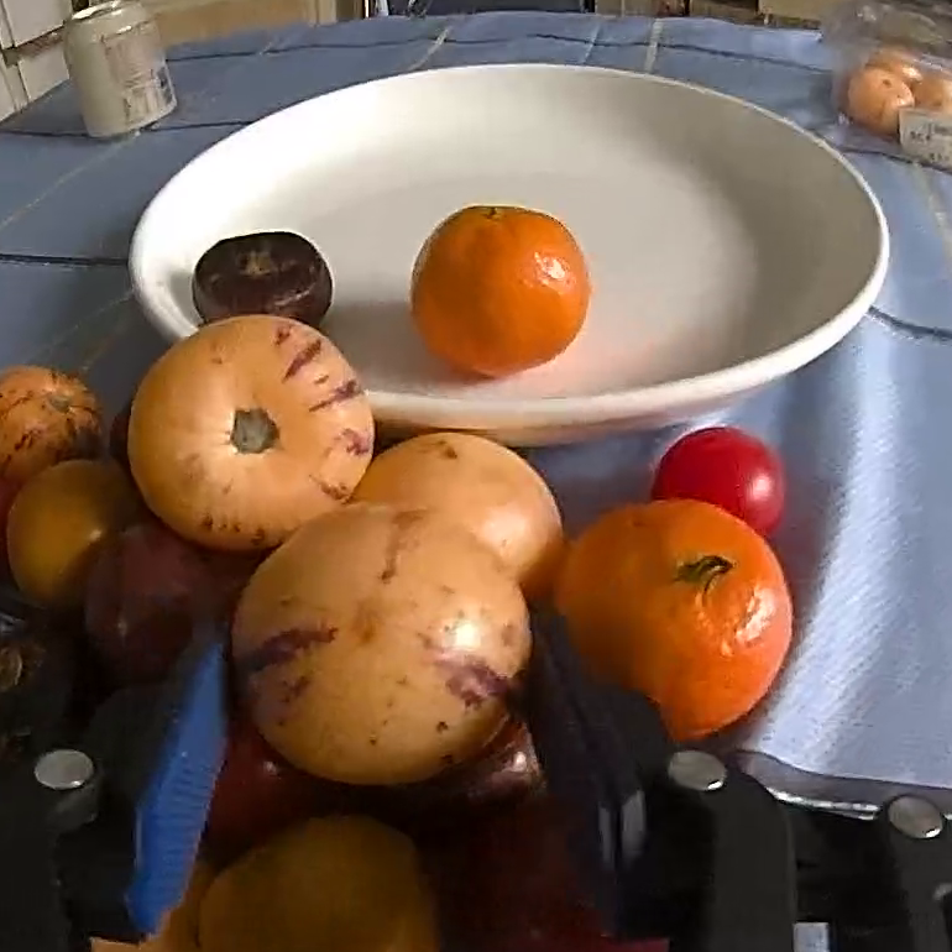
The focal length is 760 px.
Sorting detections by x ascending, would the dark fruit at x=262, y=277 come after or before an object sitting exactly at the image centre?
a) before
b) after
a) before
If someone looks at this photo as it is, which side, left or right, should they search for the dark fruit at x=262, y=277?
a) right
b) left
b) left
